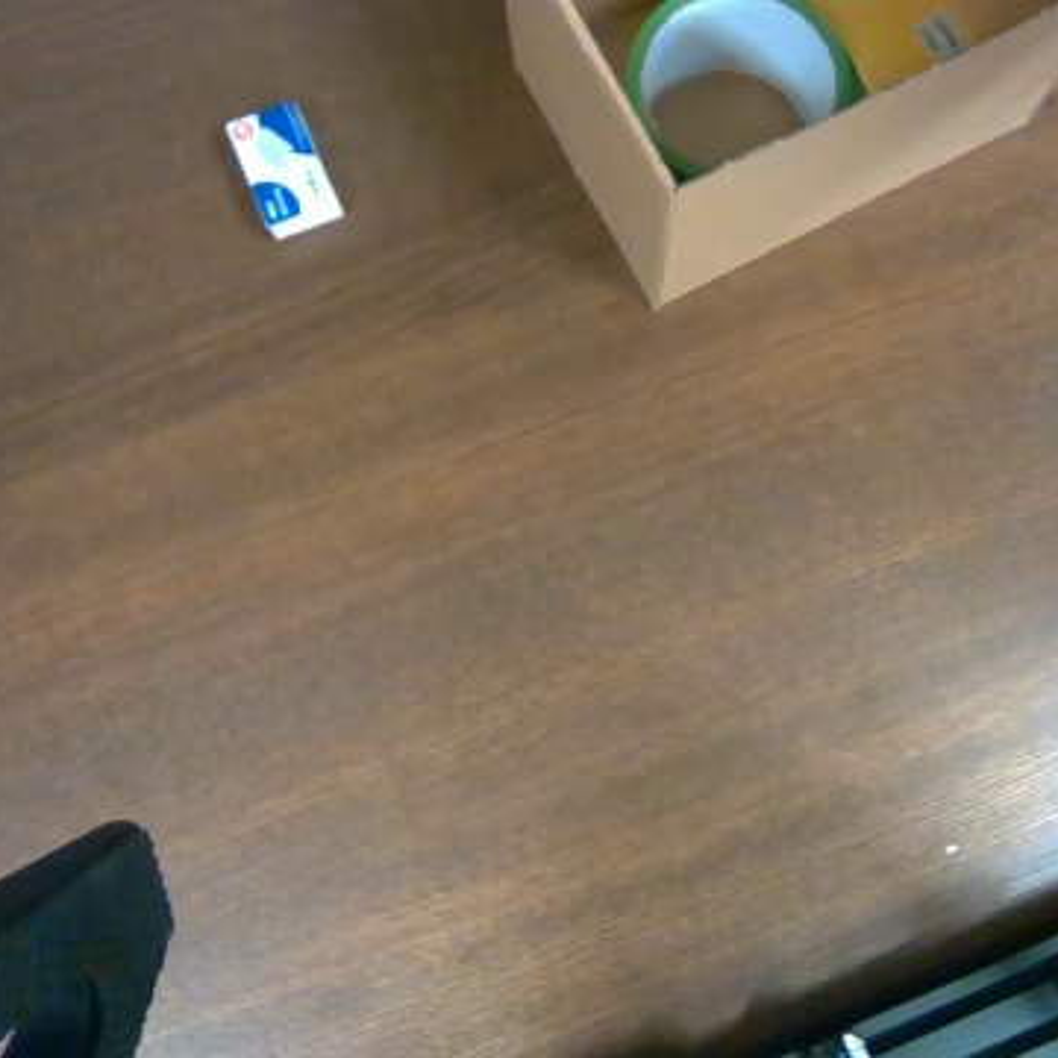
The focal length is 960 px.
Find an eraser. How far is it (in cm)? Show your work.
Position in the image: (277, 157)
Opposite edges: (261, 112), (307, 227)
Span in pixels = √((307 - 261)² + (227 - 112)²) = 124 px
True span ≈ 5.4 cm
Depth = focal length × true span / span in pixels = 960 × 5.4 / 124 = 41.8 cm
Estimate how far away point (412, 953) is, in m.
0.368
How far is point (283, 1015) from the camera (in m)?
0.363
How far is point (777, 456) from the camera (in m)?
0.402
